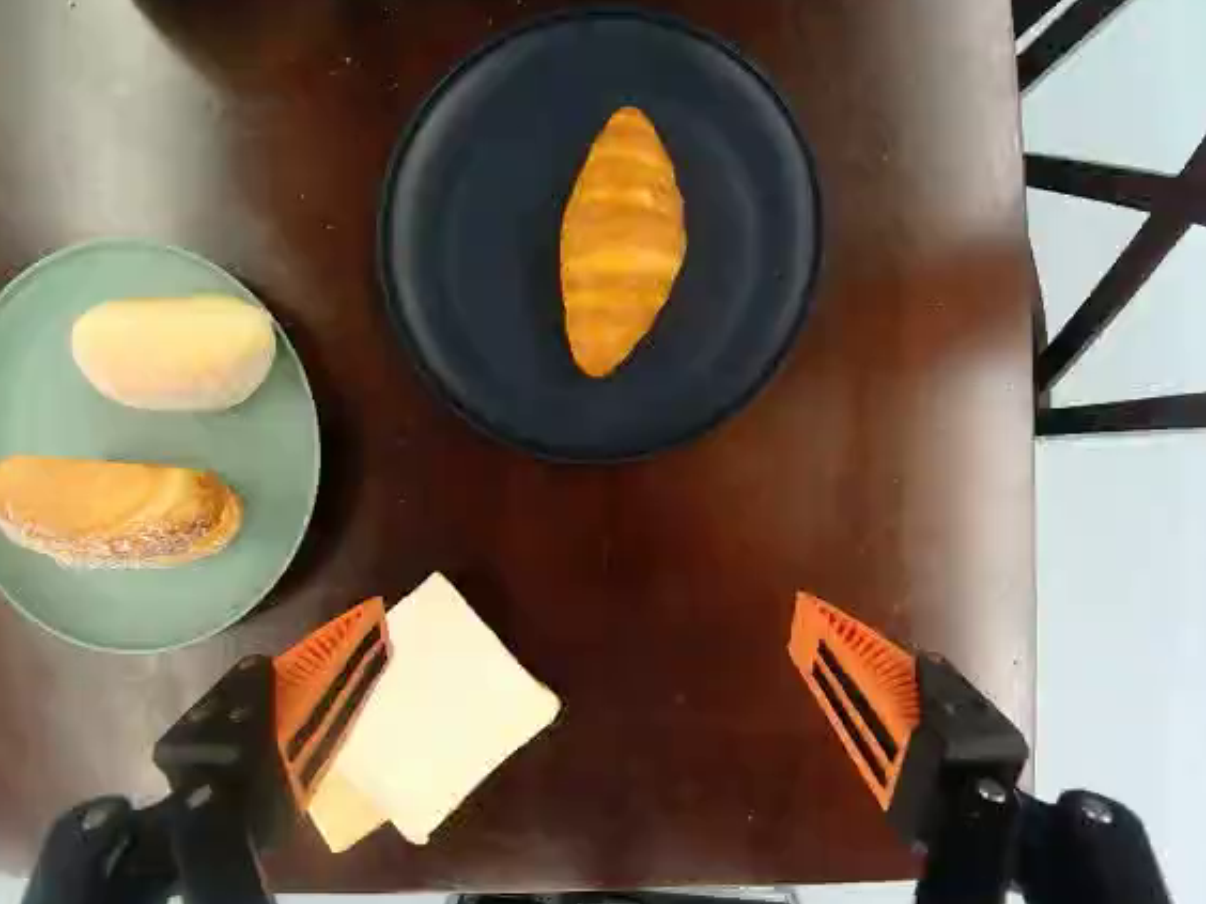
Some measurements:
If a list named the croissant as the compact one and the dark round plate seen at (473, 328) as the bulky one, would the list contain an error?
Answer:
no
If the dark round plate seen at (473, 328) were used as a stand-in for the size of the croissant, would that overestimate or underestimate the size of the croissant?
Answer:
overestimate
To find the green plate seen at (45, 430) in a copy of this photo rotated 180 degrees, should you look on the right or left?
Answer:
right
